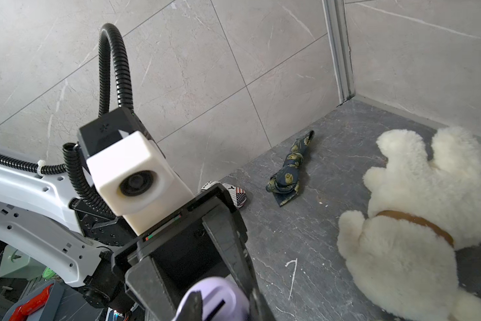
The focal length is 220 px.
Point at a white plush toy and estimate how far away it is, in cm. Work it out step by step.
Pixel: (443, 202)
Edges: (409, 319), (451, 127)
Size in the image = √((451 − 409)² + (319 − 127)²) = 197 px
Physical size ≈ 23.2 cm
Depth = focal length × physical size / size in the image = 220 × 23.2 / 197 = 25.9 cm
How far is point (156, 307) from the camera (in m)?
0.133
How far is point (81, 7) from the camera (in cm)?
49.4
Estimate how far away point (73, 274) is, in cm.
40.5
